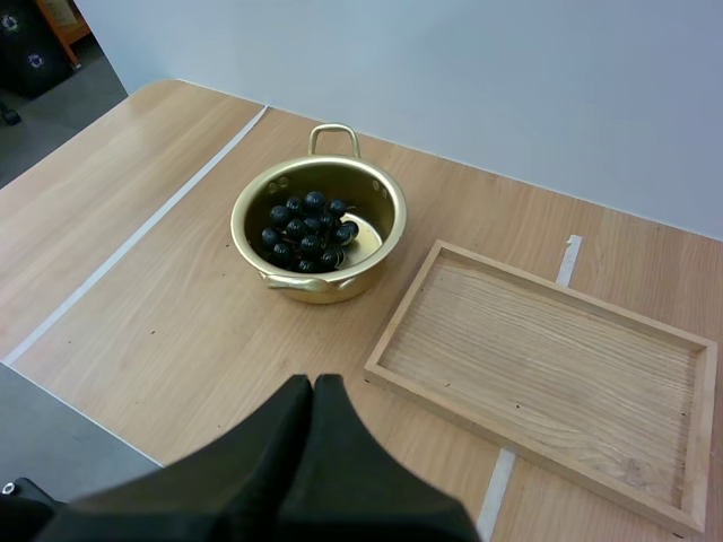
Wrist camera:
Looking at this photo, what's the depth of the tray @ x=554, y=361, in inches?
approx. 15.2 in
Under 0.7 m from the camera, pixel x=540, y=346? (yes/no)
yes
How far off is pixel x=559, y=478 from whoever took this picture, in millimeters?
approx. 338 mm
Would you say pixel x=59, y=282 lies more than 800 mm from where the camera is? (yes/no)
no
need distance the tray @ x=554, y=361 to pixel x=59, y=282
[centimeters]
approx. 51.0 cm
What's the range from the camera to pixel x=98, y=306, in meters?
approx. 0.450 m
